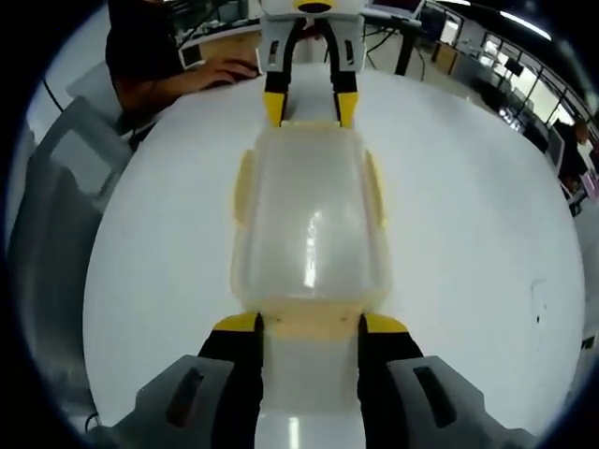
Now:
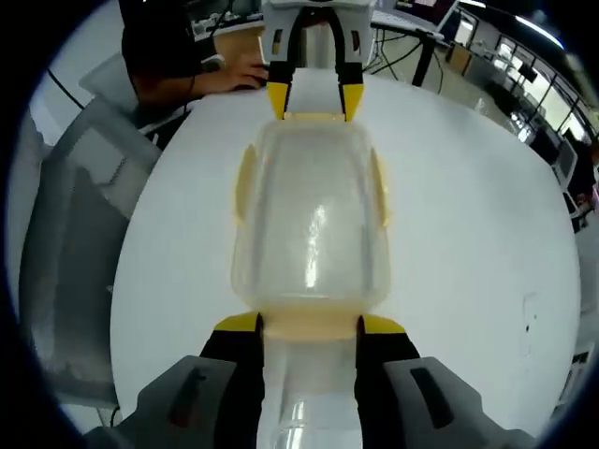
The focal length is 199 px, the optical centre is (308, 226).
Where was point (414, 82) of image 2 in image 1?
[397, 72]
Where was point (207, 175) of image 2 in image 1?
[175, 165]
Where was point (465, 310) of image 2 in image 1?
[471, 299]
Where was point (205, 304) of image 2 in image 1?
[163, 298]
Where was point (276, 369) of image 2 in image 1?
hidden
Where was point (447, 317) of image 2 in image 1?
[450, 309]
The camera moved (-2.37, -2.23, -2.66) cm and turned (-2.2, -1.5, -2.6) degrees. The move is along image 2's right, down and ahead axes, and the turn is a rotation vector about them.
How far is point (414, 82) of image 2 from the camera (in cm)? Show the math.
Same point in image 1: (397, 72)
Lens distortion: too large to triangulate
Estimated depth ~ 46.4 cm
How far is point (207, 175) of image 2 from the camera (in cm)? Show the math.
Same point in image 1: (175, 165)
Lens distortion: too large to triangulate
Estimated depth ~ 21.2 cm
